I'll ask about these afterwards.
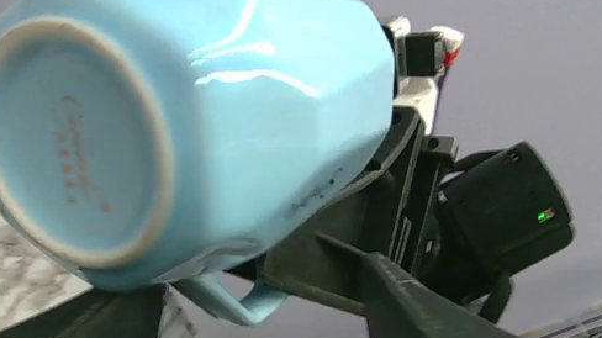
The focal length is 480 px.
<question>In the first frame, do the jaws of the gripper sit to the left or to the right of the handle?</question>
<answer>Right</answer>
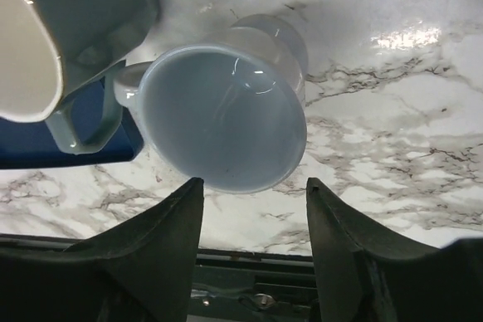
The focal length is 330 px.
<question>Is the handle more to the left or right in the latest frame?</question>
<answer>Left</answer>
